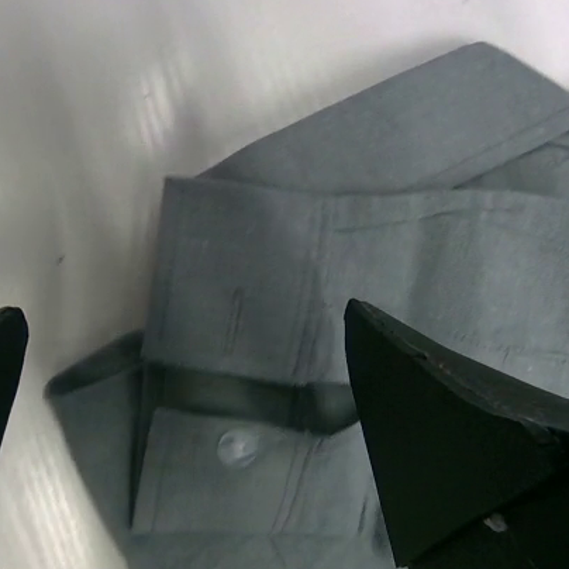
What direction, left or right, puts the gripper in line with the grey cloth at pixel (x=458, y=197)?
Right.
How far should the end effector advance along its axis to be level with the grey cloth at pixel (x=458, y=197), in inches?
2.1 inches in the pointing direction.
